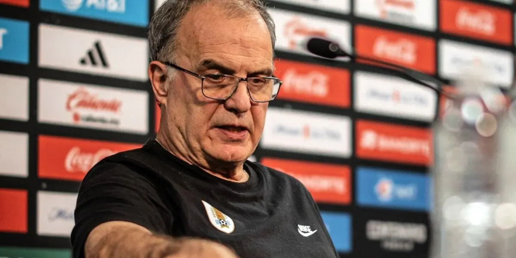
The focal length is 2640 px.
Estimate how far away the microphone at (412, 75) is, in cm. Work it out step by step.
Edges: (306, 42), (441, 86)
Physical span parallel to the image plane ~ 24.7 cm
Span in pixels = sqrt((441 - 306)**2 + (86 - 42)**2) = 142 px
Distance from the camera = focal length * physical span / span in pixels = 2640 * 24.7 / 142 = 459.2 cm
